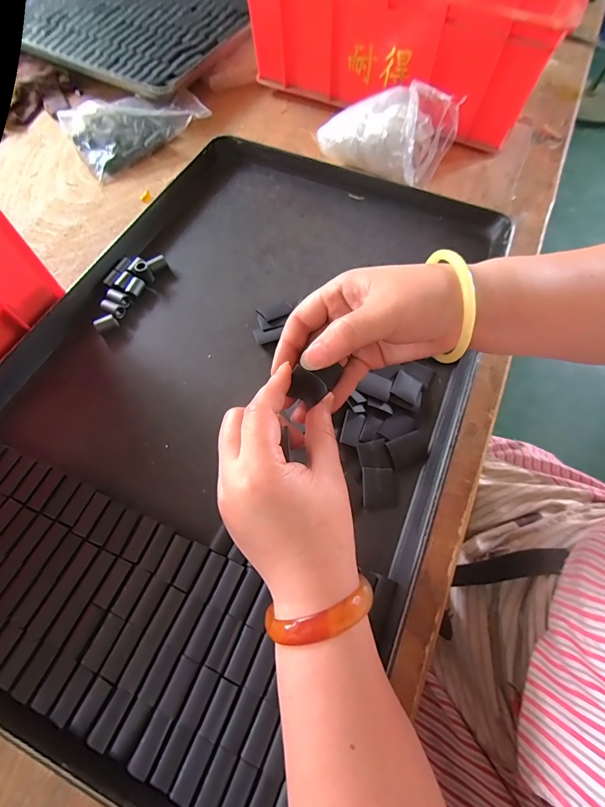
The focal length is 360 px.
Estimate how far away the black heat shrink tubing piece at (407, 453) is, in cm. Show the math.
Edges: (390, 457), (428, 442)
Real size ≈ 3.5 cm
Size in pixels = √((428 - 390)² + (457 - 442)²) = 41 px
Distance from the camera = focal length · real size / size in pixels = 360 · 3.5 / 41 = 30.7 cm
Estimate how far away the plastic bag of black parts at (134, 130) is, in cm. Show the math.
Edges: (80, 158), (192, 93)
Real size ≈ 17.8 cm
Size in pixels = √((192 - 80)² + (158 - 93)²) = 129 px
Distance from the camera = focal length · real size / size in pixels = 360 · 17.8 / 129 = 49.7 cm
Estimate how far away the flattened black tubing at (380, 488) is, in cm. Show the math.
Edges: (378, 467), (378, 509)
Real size ≈ 3.4 cm
Size in pixels = 509 - 467 = 42 px
Distance from the camera = focal length · real size / size in pixels = 360 · 3.4 / 42 = 29.1 cm
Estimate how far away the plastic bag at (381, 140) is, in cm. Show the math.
Edges: (322, 125), (440, 162)
Real size ≈ 14.7 cm
Size in pixels = √((440 - 322)² + (162 - 125)²) = 124 px
Distance from the camera = focal length · real size / size in pixels = 360 · 14.7 / 124 = 42.7 cm
